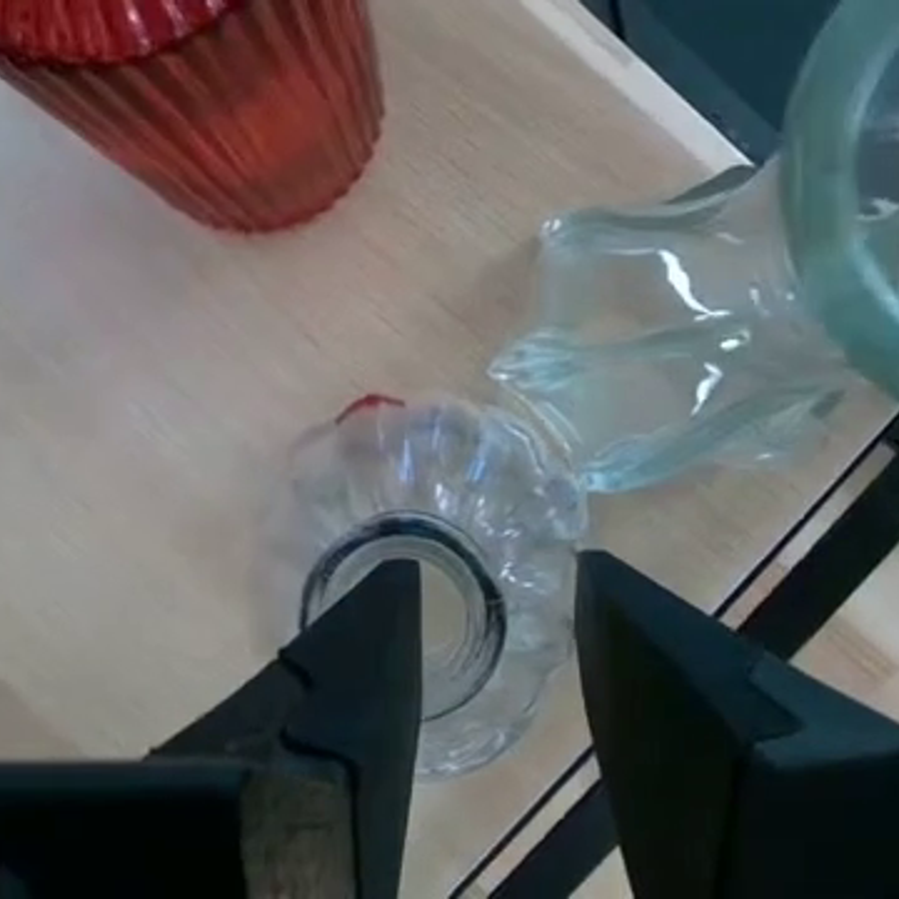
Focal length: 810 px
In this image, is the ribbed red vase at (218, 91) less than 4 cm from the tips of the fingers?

No.

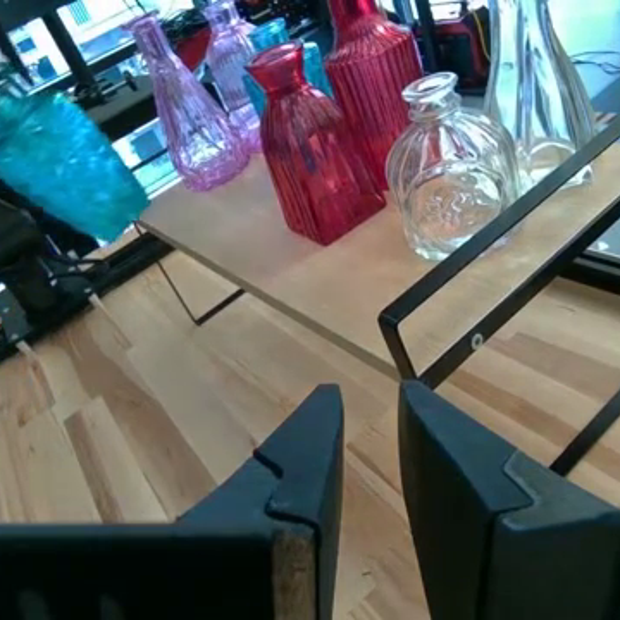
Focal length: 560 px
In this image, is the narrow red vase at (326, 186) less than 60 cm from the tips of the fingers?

Yes.

